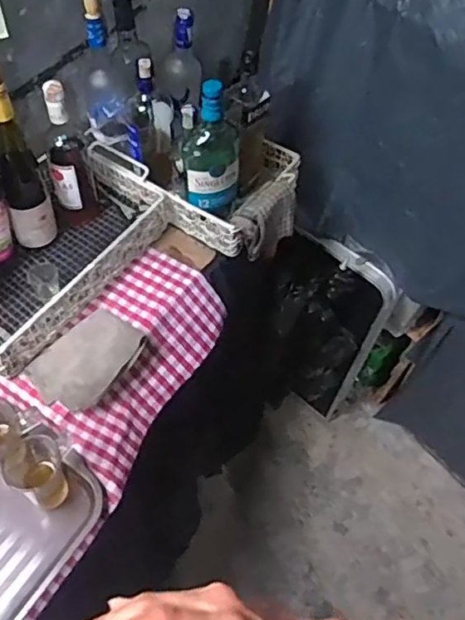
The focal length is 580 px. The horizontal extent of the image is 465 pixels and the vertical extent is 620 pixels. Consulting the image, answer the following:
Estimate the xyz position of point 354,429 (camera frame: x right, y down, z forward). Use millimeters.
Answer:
(330, 319, 1609)

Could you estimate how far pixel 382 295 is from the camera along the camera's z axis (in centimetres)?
122.6

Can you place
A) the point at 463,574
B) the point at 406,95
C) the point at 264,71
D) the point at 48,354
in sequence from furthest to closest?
the point at 463,574, the point at 264,71, the point at 406,95, the point at 48,354

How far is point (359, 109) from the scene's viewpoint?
1.057m

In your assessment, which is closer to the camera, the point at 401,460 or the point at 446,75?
the point at 446,75

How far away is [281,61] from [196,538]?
1.138m

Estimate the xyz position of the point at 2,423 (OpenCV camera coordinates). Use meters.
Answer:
(-0.317, 0.155, 0.801)

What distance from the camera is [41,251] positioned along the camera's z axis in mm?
1007

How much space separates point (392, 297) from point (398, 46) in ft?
1.645

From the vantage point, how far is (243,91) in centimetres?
96.4

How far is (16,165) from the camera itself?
878mm

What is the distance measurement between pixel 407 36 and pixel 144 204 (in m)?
0.526

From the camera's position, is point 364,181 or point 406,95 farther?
point 364,181

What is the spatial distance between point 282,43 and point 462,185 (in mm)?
424

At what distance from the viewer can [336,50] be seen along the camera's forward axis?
3.331 ft

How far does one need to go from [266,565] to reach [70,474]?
2.643ft

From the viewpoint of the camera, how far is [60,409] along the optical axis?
86.0 centimetres

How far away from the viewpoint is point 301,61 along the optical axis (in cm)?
106.8

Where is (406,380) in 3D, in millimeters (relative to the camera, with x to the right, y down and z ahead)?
(440, 175, 1505)

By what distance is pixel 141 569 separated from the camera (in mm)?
1430

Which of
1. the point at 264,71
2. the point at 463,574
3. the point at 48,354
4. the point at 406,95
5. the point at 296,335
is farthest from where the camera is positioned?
the point at 463,574

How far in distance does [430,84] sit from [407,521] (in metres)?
1.074

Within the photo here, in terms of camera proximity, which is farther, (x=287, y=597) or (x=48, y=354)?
(x=287, y=597)
